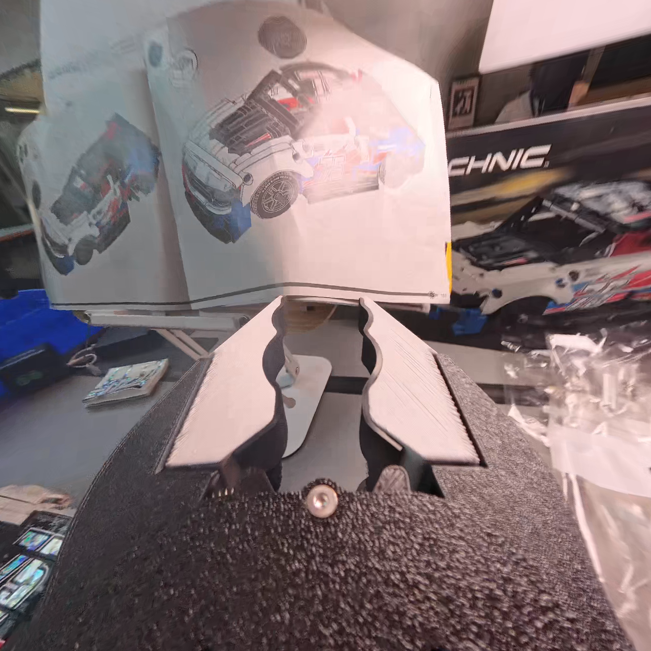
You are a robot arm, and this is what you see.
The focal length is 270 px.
Prompt: Tell me how far into the scene the surface at <59, 260> sits, measured from the camera.
A. 17.7 centimetres
B. 48.5 centimetres
C. 29.3 centimetres
Response: C

Prompt: How far off is the surface at <540, 320> from whoever took this picture?
A. 15.8 centimetres
B. 32.9 centimetres
C. 68.6 centimetres
Response: B

Prompt: Work out how far the surface at <615, 149> is from the camera's viewpoint.
A. 9.1 centimetres
B. 14.3 centimetres
C. 22.5 centimetres
D. 5.8 centimetres
Response: C

Prompt: The surface at <289, 361> — depth?
A. 35.2 centimetres
B. 20.7 centimetres
Response: A

Prompt: The surface at <39, 136> vs the surface at <18, 110>, which is nearer the lens?
A. the surface at <18, 110>
B. the surface at <39, 136>
Response: B

Prompt: What's the distance to the surface at <20, 230> from the camera position?
A. 257.7 centimetres
B. 178.1 centimetres
Response: A

